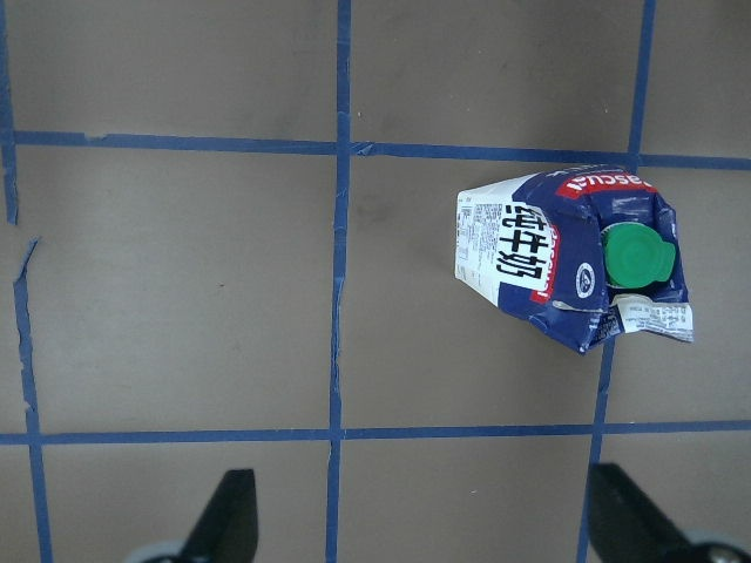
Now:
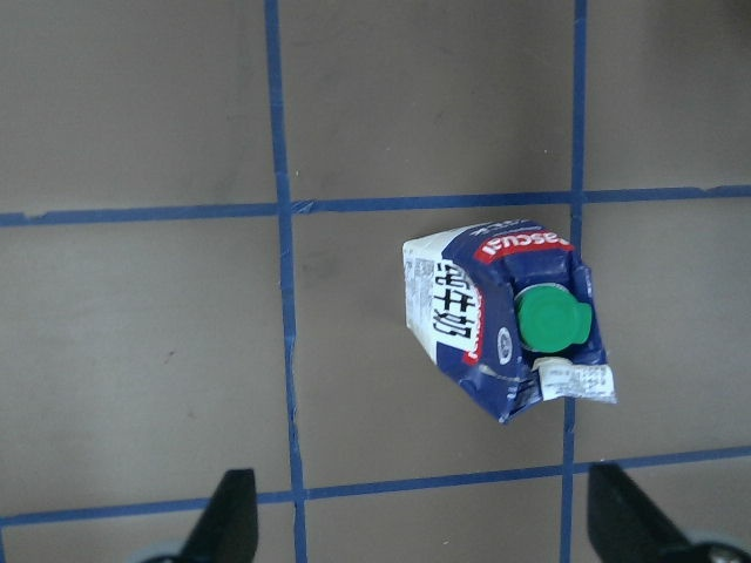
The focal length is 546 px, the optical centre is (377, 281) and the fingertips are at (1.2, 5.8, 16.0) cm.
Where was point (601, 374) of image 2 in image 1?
[681, 312]
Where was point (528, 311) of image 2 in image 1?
[614, 246]
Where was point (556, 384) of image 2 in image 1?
[637, 318]
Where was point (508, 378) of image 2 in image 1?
[589, 310]
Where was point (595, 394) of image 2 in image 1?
[675, 330]
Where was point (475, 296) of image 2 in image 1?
[549, 236]
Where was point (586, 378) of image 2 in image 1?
[666, 315]
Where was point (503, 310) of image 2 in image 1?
[587, 245]
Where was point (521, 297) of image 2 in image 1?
[607, 233]
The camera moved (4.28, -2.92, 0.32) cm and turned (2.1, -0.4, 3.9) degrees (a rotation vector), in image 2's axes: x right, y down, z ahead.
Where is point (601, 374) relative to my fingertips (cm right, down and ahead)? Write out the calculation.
In image 1: (681, 312)
Lens distortion: small
Corrected for the turn = (681, 312) rotated by (-2.1, 0.4, -3.9) degrees = (689, 311)
Shift in x = 689 - 601 = 88 px
Pixels from centre = 689 - 377 = 312 px
Depth = (focal length · move right - pixels from centre · move ahead) / shift = (546 · 4.28 - 312 · 0.32) / 88 = (2336.88 - 99.84) / 88 = 2237.04 / 88 = 25.4 cm
Right of the camera = (x - centre x) · depth / focal length = (601 - 377) · 25.4 / 546 = 10.4 cm
Down from the camera = (y - centre y) · depth / focal length = (374 - 281) · 25.4 / 546 = 4.3 cm
Offset = (right, down, depth) - fingertips = (10.4, 4.3, 25.4) - (1.2, 5.8, 16.0) = (9.2, -1.5, 9.4) cm
Would closing now pinch that exact spot? no
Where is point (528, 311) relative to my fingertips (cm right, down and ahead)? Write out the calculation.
In image 1: (614, 246)
Lens distortion: small
Corrected for the turn = (614, 246) rotated by (-2.1, 0.4, -3.9) degrees = (616, 250)
Shift in x = 616 - 528 = 88 px
Pixels from centre = 616 - 377 = 239 px
Depth = (focal length · move right - pixels from centre · move ahead) / shift = (546 · 4.28 - 239 · 0.32) / 88 = (2336.88 - 76.48) / 88 = 2260.4 / 88 = 25.7 cm
Right of the camera = (x - centre x) · depth / focal length = (528 - 377) · 25.7 / 546 = 7.1 cm
Down from the camera = (y - centre y) · depth / focal length = (311 - 281) · 25.7 / 546 = 1.4 cm
Offset = (right, down, depth) - fingertips = (7.1, 1.4, 25.7) - (1.2, 5.8, 16.0) = (5.9, -4.4, 9.7) cm
Would closing now pinch that exact spot? no
